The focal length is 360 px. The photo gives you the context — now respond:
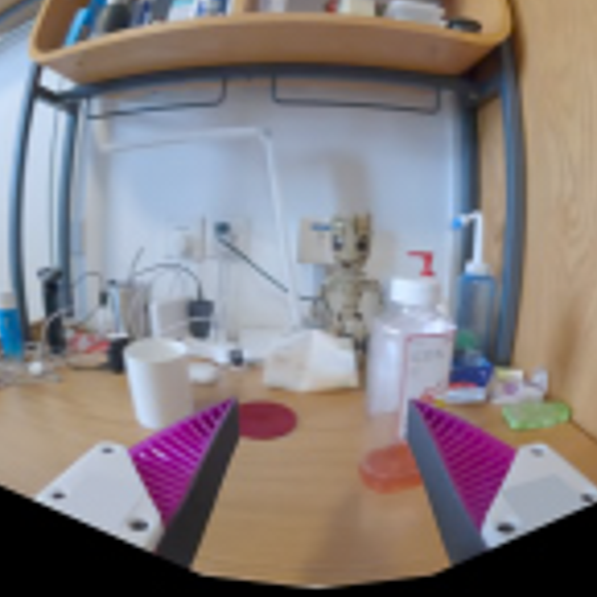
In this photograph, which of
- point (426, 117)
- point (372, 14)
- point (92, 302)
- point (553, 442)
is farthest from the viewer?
point (92, 302)

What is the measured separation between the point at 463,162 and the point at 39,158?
0.937 meters

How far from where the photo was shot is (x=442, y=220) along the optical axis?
67.5 centimetres

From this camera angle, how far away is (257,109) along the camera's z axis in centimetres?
63.8

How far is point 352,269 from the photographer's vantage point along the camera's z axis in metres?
0.549

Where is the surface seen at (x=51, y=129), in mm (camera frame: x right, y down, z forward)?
(-585, -369, 616)

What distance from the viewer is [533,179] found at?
431mm

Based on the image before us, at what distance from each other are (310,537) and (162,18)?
88.5 centimetres

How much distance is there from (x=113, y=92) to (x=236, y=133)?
0.268m

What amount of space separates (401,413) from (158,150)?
662 mm

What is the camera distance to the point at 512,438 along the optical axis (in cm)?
33.7

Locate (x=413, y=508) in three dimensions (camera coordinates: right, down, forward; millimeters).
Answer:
(93, 180, 254)

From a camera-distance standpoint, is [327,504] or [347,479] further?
[347,479]

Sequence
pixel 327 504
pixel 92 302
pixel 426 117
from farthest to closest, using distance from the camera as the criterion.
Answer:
pixel 92 302 → pixel 426 117 → pixel 327 504

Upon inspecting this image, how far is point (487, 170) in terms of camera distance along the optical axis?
575mm

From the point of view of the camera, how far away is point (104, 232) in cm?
68.6

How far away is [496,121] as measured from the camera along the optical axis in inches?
20.11

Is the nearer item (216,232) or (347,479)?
(347,479)

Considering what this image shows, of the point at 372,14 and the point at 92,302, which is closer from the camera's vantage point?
the point at 372,14

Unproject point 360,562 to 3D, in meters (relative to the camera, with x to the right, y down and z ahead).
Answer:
(0.040, 0.189, 0.200)

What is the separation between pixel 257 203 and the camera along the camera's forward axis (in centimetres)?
67.2

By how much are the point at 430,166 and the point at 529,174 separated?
0.244m

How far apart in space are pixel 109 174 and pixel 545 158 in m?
0.810
